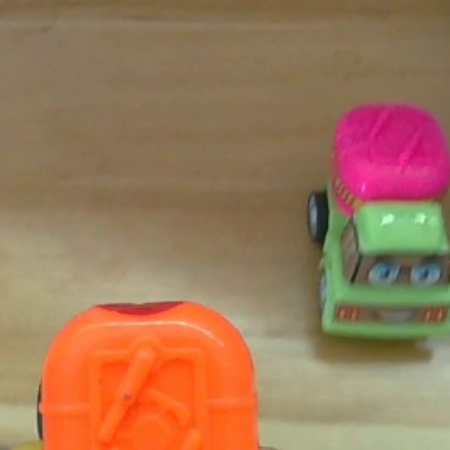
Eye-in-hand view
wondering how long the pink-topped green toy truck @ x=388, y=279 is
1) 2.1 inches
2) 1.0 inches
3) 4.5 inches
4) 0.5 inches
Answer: 1
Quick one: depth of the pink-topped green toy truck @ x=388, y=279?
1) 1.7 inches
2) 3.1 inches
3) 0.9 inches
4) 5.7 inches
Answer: 4
